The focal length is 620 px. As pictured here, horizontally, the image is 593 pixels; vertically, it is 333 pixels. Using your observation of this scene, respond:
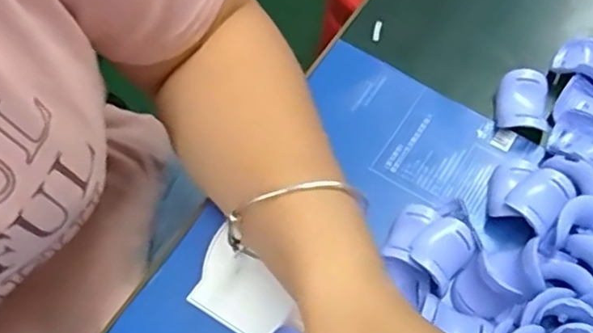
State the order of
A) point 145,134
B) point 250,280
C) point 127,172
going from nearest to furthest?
point 250,280 → point 127,172 → point 145,134

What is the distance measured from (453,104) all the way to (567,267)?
12.4cm

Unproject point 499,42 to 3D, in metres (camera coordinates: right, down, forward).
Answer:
(0.130, -0.079, 0.395)

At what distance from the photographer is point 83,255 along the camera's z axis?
1.256ft

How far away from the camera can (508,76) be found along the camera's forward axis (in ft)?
1.206

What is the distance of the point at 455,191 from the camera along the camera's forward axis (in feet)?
1.141

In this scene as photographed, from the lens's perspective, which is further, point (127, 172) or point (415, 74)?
point (127, 172)

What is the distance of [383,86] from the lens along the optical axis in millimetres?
387

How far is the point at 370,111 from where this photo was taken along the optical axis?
379 millimetres

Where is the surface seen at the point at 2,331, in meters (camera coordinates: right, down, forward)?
(-0.168, 0.096, 0.367)

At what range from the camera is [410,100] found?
0.382m

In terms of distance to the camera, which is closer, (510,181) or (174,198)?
(510,181)

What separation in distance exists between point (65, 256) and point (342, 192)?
193mm

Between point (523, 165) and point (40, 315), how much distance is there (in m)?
0.293

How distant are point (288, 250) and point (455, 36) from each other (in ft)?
0.721

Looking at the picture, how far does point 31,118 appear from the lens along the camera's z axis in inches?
9.39

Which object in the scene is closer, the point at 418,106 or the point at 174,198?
the point at 418,106

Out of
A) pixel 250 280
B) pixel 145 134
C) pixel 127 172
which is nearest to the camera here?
pixel 250 280

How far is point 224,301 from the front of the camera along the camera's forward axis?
0.329 metres

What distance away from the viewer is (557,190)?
32.4 centimetres

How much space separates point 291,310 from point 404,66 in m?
0.171

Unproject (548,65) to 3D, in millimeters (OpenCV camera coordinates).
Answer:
(155, -62, 375)
